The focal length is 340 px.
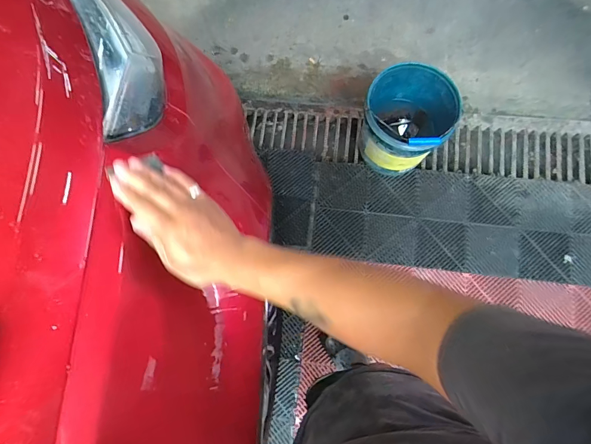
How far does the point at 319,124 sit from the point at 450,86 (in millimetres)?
551

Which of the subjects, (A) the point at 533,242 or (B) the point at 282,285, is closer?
(B) the point at 282,285

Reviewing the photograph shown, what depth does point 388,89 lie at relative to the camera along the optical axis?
51.16 inches

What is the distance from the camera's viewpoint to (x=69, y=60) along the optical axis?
418mm

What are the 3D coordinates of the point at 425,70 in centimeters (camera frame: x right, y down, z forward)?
(45.6, -53.1, 120.0)

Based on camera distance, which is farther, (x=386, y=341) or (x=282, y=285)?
(x=282, y=285)

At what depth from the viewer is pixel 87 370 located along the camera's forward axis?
33.8 centimetres

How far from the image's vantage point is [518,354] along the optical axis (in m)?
0.237

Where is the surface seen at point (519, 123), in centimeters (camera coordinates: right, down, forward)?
(102.6, -45.0, 156.1)

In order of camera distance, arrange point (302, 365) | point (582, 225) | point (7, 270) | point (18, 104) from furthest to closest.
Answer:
point (582, 225)
point (302, 365)
point (18, 104)
point (7, 270)

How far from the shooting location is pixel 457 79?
5.362 feet

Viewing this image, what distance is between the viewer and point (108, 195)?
15.19 inches

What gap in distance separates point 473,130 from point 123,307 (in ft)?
5.267

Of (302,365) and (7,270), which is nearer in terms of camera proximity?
(7,270)

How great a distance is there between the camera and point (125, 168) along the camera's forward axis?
0.397 m

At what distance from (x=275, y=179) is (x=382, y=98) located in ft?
1.734

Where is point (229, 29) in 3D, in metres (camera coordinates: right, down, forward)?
(-0.312, -0.906, 1.605)

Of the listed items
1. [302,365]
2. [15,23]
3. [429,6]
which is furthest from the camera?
[429,6]

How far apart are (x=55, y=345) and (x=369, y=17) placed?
1.822 meters

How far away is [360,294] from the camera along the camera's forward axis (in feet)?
1.144

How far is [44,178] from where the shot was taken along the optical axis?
1.144 feet

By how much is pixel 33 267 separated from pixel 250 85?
1.419 m

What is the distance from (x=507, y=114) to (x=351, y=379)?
1.490 metres
